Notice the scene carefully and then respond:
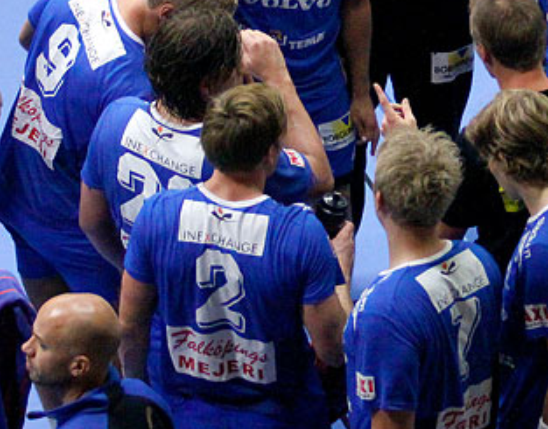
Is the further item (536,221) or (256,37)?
(256,37)

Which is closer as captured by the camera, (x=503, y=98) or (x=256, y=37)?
(x=503, y=98)

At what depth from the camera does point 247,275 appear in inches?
284

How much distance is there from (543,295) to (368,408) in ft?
1.70

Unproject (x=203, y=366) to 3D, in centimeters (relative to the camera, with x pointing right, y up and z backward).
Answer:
(-18, -38, -760)

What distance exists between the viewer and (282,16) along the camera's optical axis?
10408 mm

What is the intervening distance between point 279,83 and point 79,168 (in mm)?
755

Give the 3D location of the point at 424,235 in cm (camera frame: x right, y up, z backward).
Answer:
(34, -5, -678)

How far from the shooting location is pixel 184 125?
7.74 meters

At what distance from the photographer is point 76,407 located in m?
6.33

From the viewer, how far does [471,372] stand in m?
7.03

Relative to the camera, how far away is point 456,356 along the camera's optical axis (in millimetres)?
6888

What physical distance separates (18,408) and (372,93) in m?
4.77

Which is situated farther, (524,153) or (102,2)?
(102,2)

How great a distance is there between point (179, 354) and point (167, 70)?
2.34ft

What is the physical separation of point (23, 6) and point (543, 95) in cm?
747

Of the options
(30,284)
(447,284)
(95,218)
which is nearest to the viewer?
(447,284)

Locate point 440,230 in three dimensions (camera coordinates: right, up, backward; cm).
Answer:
(44, -4, -805)

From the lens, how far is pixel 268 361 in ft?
24.6

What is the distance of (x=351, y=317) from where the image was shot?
6910 mm

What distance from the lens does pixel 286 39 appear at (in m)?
10.4

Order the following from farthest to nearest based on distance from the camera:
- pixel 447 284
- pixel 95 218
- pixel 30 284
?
1. pixel 30 284
2. pixel 95 218
3. pixel 447 284

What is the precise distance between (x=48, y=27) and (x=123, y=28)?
34 centimetres
